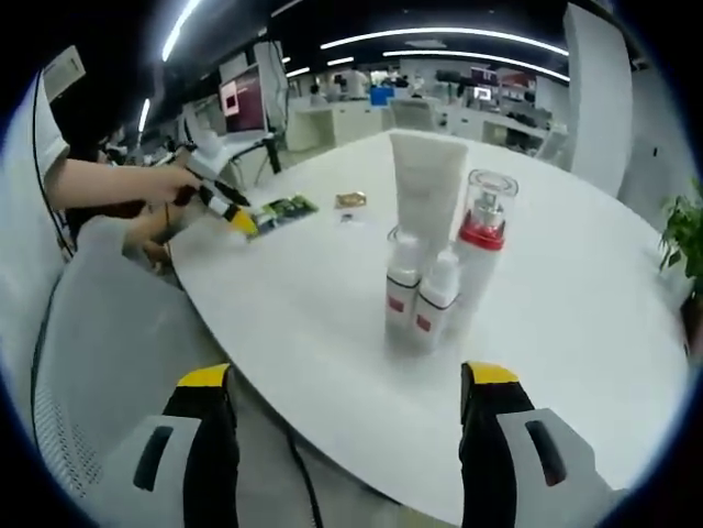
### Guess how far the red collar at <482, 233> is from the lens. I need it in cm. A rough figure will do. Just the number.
15

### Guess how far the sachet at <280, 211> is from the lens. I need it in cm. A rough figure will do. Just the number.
48

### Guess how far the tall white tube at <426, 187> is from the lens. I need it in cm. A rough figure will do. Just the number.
16

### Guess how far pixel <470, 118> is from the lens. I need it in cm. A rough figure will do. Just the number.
169

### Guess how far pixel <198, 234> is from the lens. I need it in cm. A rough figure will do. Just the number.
47

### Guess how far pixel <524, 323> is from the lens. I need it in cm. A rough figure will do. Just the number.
22

